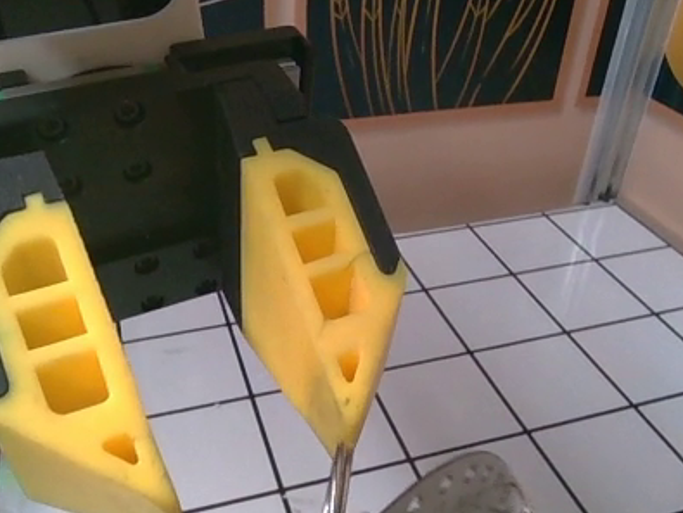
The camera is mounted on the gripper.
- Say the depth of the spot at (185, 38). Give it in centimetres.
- 16.4cm
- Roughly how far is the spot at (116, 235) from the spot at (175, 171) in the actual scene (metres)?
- 0.022m
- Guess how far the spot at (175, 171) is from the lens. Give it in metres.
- 0.165m
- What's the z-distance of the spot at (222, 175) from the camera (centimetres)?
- 16.6cm
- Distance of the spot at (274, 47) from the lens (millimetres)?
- 173mm
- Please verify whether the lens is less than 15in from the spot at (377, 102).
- no
